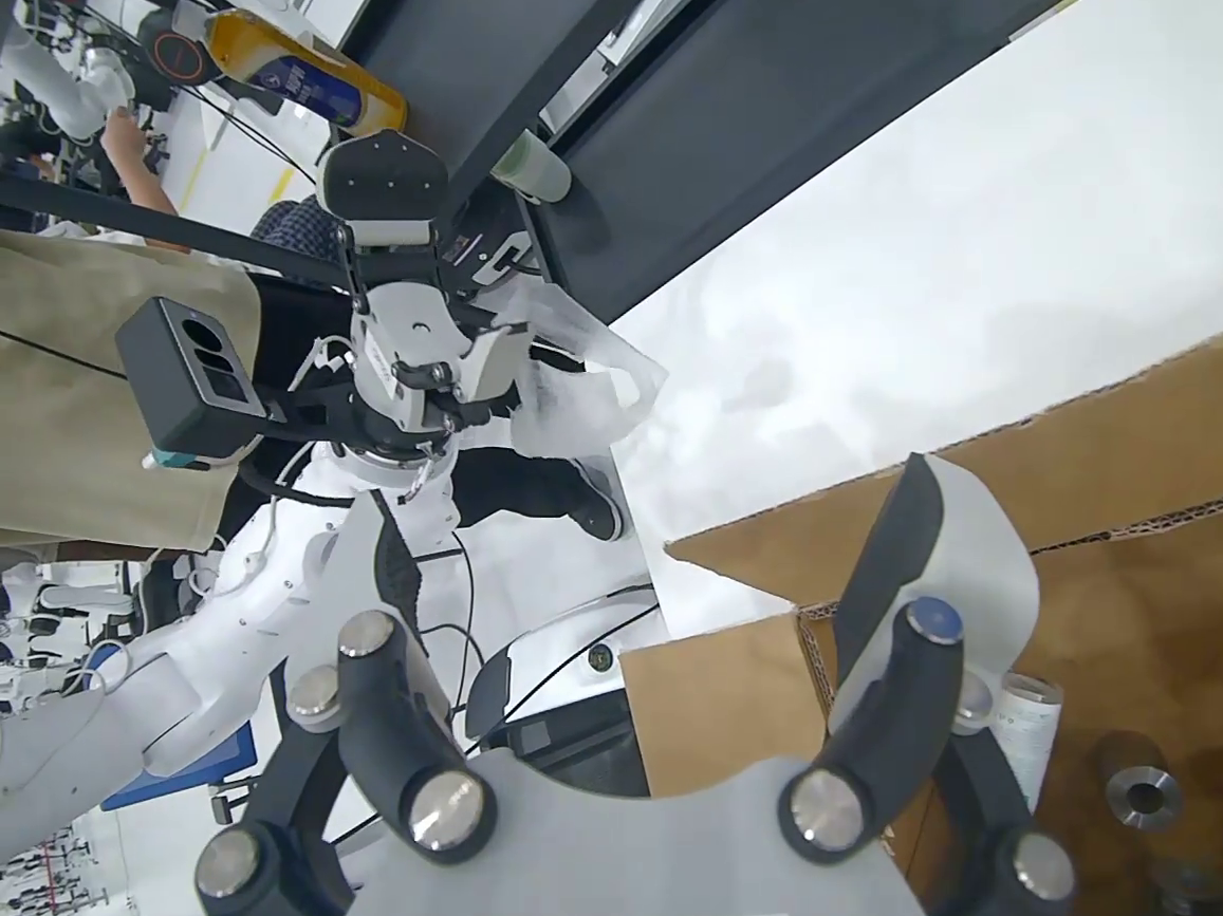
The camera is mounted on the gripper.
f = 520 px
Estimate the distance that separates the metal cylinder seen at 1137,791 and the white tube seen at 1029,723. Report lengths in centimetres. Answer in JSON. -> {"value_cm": 7.0}
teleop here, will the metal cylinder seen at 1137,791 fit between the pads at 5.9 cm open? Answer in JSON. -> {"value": true}
